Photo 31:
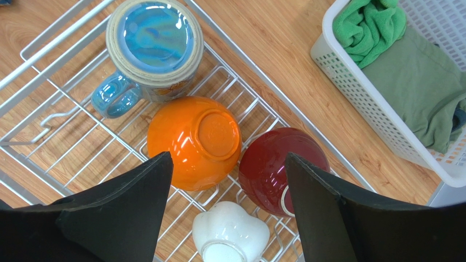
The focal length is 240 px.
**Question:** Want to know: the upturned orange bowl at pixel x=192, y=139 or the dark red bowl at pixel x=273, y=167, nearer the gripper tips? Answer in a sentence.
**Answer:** The upturned orange bowl — that one's closer.

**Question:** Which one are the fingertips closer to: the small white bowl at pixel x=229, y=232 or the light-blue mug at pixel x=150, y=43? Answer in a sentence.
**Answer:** That would be the light-blue mug.

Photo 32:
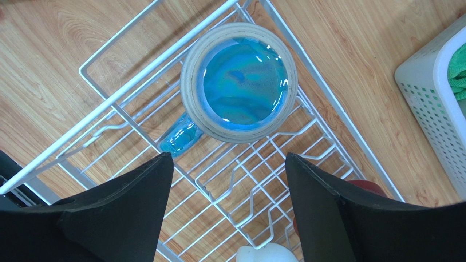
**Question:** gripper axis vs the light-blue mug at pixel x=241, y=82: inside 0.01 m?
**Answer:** No

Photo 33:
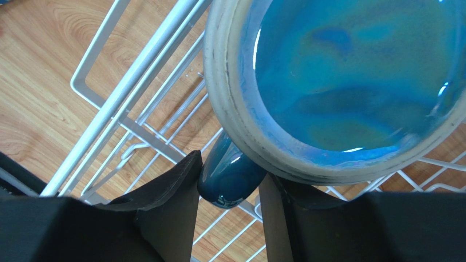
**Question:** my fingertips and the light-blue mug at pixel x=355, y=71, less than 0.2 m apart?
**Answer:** Yes

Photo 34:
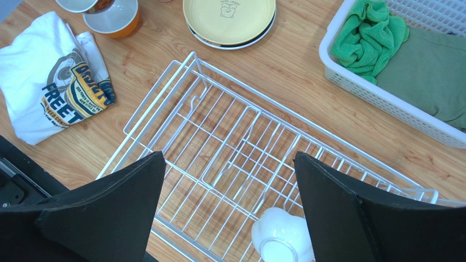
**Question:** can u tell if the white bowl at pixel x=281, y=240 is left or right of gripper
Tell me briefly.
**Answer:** Right, no doubt.

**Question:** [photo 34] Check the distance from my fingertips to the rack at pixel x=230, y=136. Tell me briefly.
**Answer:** 0.319 m in a straight line.

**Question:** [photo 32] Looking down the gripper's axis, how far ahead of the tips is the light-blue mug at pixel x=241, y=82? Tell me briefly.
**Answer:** 0.047 m along the approach axis.

